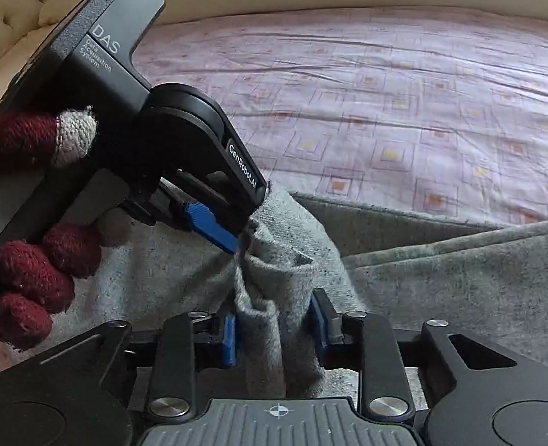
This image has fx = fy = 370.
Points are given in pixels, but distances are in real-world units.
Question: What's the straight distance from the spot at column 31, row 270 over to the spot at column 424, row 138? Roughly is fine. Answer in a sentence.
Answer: The vector from the spot at column 31, row 270 to the spot at column 424, row 138 has a length of 33 cm.

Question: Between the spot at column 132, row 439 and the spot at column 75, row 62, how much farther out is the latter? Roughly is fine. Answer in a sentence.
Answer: With the spot at column 132, row 439 set to zero depth, the spot at column 75, row 62 sits at 6 cm.

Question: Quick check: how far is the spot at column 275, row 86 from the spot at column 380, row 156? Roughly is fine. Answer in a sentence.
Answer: The spot at column 275, row 86 and the spot at column 380, row 156 are 19 cm apart.

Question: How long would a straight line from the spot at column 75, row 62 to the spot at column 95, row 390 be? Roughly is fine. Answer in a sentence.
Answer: The real-world distance between the spot at column 75, row 62 and the spot at column 95, row 390 is approximately 11 cm.

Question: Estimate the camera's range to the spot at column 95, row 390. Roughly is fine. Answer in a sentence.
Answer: Relative to the camera, the spot at column 95, row 390 sits at a depth of 6 cm.

